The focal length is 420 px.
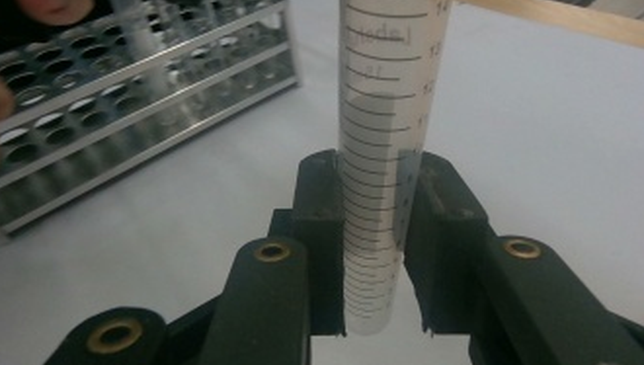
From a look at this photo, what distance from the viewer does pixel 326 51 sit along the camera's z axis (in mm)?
402

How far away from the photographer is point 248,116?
13.41 inches

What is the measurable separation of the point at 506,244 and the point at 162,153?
291 millimetres

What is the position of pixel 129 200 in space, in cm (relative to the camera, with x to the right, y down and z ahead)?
(-12.8, 1.2, 28.7)

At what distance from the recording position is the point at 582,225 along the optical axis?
8.75 inches

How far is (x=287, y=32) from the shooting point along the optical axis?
0.33 metres

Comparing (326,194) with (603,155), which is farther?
(603,155)

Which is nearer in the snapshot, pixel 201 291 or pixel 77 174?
pixel 201 291

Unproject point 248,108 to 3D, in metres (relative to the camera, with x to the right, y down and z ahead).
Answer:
(-0.059, -0.060, 0.348)

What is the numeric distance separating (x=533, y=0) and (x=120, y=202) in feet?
1.55

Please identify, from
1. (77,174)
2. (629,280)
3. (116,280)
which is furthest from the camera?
(77,174)

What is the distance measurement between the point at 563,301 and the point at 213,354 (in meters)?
0.05

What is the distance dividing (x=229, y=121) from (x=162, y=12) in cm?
8.9

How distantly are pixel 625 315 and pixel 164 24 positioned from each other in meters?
0.33

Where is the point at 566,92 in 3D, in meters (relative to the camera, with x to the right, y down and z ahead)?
(0.184, -0.067, 0.310)

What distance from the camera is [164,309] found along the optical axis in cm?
22.1

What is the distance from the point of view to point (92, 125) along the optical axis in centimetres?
29.0

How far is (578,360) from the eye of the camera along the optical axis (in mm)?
48

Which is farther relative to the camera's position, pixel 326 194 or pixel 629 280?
pixel 629 280

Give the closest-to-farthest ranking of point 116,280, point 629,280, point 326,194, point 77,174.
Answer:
point 326,194 → point 629,280 → point 116,280 → point 77,174

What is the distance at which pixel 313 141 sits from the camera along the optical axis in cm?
30.7

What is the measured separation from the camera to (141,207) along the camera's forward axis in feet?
0.92

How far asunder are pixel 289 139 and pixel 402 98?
24.6cm
